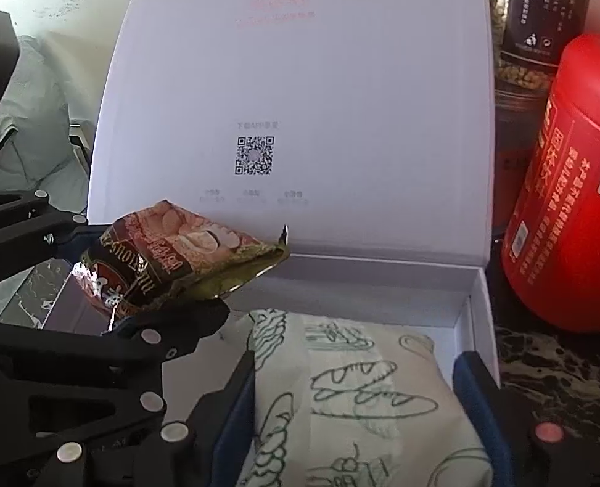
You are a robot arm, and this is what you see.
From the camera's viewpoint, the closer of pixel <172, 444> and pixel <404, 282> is pixel <172, 444>.
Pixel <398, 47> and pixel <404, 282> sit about 11.4cm from each other.
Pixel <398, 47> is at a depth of 16.0cm.
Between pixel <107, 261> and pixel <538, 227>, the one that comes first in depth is pixel <107, 261>.
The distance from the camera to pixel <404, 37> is 15.9cm.
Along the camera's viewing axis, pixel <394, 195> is 16.2cm out.
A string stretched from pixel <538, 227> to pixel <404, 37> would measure 11.6cm.
